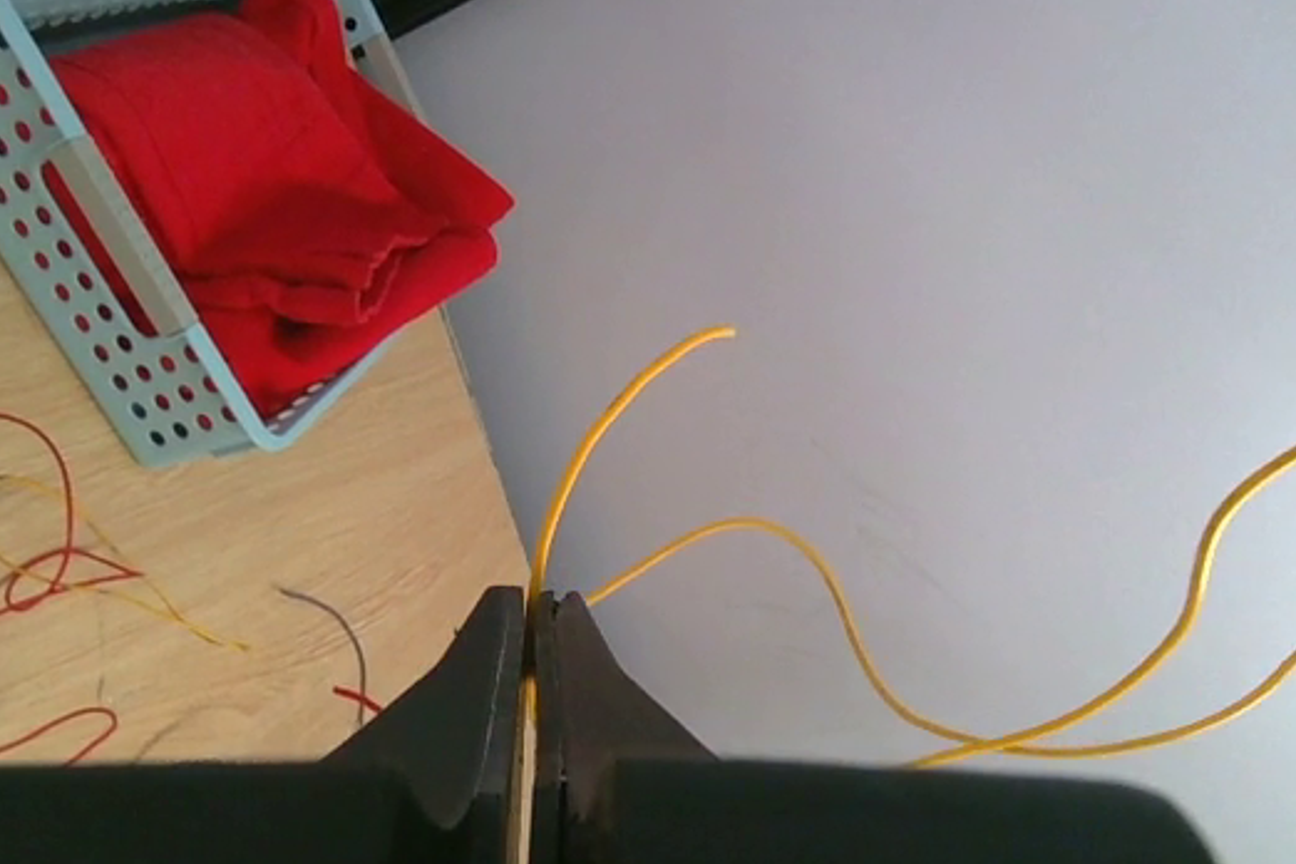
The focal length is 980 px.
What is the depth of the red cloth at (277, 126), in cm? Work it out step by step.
Actual span: about 19.6 cm
Endpoints: (208, 12), (398, 327)
Span in pixels = sqrt((398 - 208)^2 + (327 - 12)^2) = 368 px
Distance = focal length * actual span / span in pixels = 980 * 19.6 / 368 = 52.2 cm
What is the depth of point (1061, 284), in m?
0.652
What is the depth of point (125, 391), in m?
0.430
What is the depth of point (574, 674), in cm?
10.3
